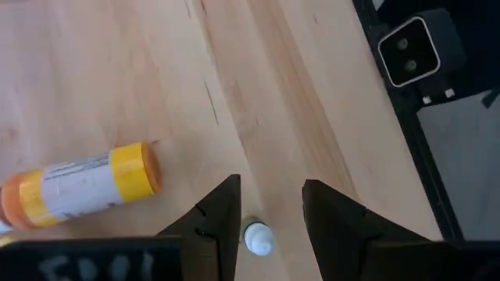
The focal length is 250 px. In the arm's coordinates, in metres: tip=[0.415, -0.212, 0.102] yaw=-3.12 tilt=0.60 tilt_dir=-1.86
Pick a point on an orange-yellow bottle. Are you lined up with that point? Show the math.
Orange-yellow bottle: pixel (78, 183)
Spot straight below the gripper: (243, 192)
Error right in the image ≈ -0.097 m
Error up in the image ≈ 0.003 m
Image right, in the arm's axes = (cos(yaw), sin(yaw)) = (cos(-3.12), sin(-3.12)) = (-1.000, -0.022)
Image up, in the arm's axes = (-sin(yaw), cos(yaw)) = (0.022, -1.000)
Move = error right × image right + error up × image up = -0.097 × (-1.000, -0.022) + 0.003 × (0.022, -1.000) = (0.097, -0.001) m
Target = tip + move = (0.415, -0.212) + (0.097, -0.001) = (0.512, -0.213) m
Length of the move = √(0.097² + (-0.001)²) = 0.097 m
Lined up (within 0.02 m)? 0.097 ≥ 0.02, so no
